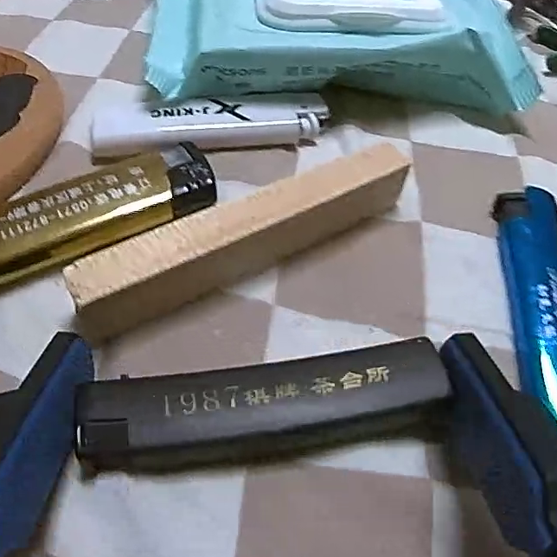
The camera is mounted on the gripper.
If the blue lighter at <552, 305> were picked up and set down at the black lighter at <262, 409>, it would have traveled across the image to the left.
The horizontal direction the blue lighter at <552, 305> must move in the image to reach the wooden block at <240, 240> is left.
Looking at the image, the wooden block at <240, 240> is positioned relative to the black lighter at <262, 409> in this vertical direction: up.
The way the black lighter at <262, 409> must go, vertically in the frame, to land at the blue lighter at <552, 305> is up.
